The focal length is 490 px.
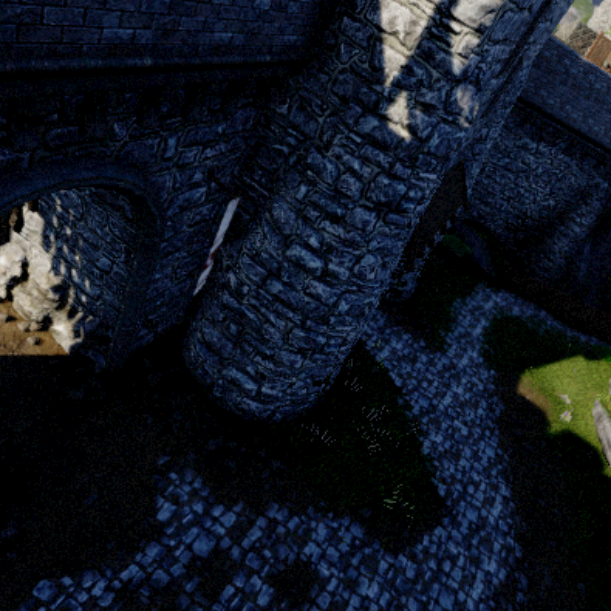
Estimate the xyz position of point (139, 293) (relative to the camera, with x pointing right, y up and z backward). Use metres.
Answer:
(-3.54, 0.28, -11.21)

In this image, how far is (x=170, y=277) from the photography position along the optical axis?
12.5 metres

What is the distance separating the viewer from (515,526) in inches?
573

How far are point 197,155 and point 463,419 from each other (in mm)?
12485

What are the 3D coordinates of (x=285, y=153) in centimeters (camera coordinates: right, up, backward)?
(-39, 333, -1092)

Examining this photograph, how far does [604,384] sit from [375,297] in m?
14.9

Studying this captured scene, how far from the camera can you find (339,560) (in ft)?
38.9

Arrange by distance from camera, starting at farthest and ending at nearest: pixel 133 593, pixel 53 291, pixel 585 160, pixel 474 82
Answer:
pixel 585 160
pixel 53 291
pixel 133 593
pixel 474 82

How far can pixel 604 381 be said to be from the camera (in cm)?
2065

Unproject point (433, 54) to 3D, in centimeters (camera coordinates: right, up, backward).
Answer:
(230, 445, -854)

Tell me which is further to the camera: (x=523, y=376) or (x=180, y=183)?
(x=523, y=376)

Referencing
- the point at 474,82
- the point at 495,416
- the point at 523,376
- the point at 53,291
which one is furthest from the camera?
the point at 523,376

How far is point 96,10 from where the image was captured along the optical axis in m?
5.43

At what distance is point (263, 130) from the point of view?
1094 centimetres

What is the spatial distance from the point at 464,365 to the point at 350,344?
327 inches

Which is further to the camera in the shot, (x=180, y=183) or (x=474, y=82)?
(x=180, y=183)

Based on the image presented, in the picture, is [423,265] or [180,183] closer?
[180,183]

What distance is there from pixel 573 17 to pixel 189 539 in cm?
8389

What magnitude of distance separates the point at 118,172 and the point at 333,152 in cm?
419

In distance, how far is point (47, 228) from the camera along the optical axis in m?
12.0

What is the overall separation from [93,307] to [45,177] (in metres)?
6.05

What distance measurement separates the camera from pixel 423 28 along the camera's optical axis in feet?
27.8

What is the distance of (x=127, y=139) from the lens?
794 cm
